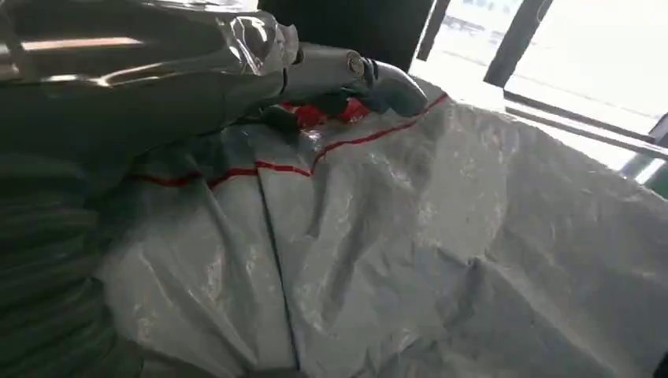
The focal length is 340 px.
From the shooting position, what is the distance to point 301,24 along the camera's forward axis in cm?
28.7

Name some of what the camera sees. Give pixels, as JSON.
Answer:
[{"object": "parcel", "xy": [440, 237]}]
